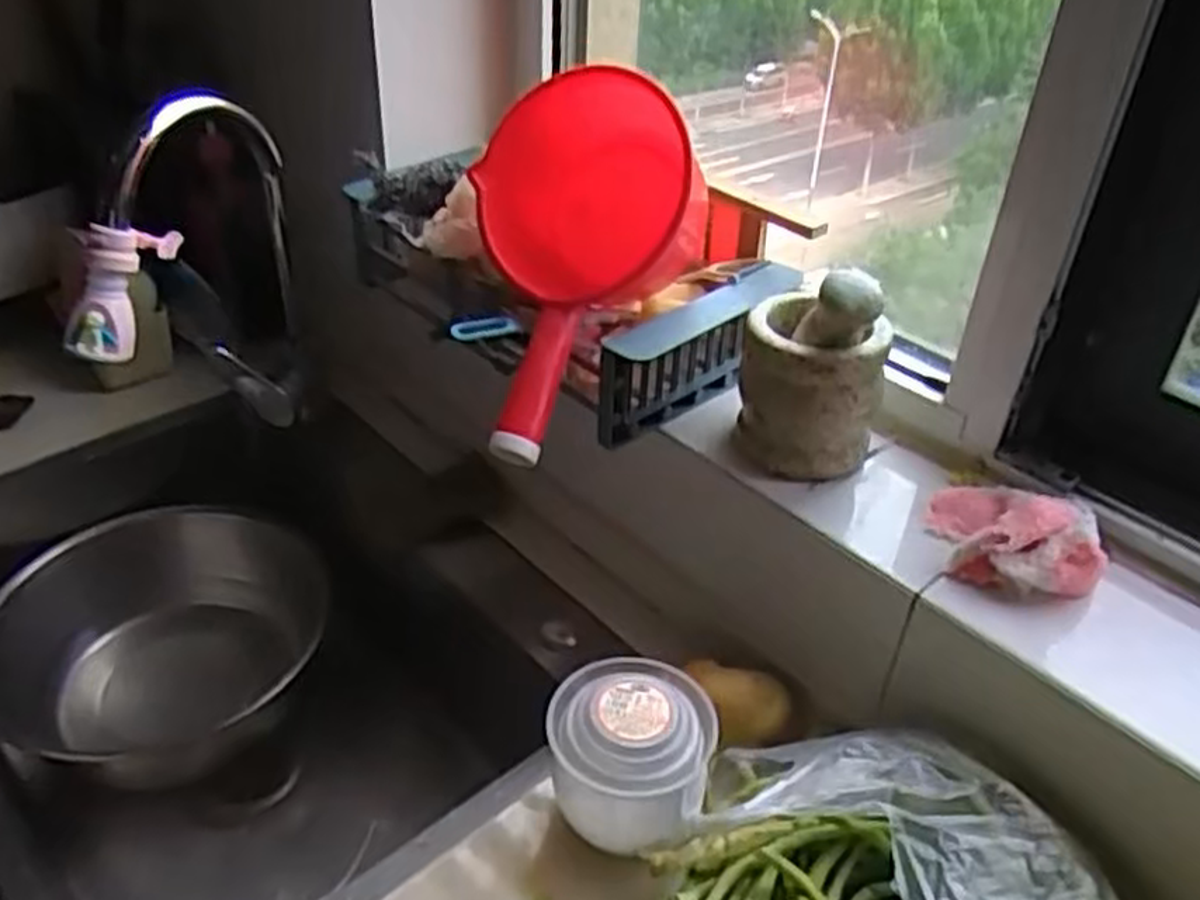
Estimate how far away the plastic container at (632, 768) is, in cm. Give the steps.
Edge pixels: (631, 656), (631, 856)
Actual size ≈ 12.9 cm
Size in pixels = 856 - 656 = 200 px
Focal length ≈ 1000 px
Distance = focal length * actual size / size in pixels = 1000 * 12.9 / 200 = 64.5 cm
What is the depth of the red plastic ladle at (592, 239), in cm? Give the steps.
Edge pixels: (509, 110), (537, 463)
Actual size ≈ 26.0 cm
Size in pixels = sqrt((537 - 509)^2 + (463 - 110)^2) = 354 px
Distance = focal length * actual size / size in pixels = 1000 * 26.0 / 354 = 73.4 cm
